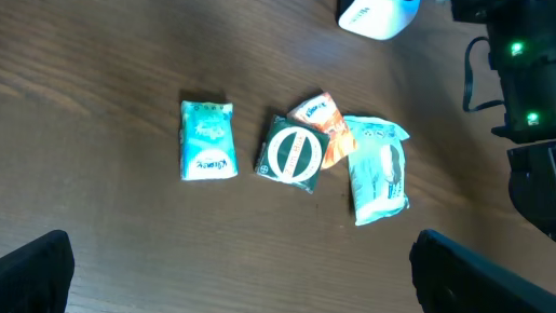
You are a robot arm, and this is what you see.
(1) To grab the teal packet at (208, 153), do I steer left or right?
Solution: left
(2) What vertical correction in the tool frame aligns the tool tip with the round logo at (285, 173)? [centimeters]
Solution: 12.7 centimetres down
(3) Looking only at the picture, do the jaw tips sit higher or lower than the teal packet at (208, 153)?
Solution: lower
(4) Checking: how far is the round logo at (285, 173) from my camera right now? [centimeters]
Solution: around 35.7 centimetres
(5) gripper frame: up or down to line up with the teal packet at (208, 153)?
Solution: down
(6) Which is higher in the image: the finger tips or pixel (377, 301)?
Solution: the finger tips
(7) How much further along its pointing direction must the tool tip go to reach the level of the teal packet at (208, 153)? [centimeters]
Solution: around 21.4 centimetres
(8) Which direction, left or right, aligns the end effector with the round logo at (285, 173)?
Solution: right
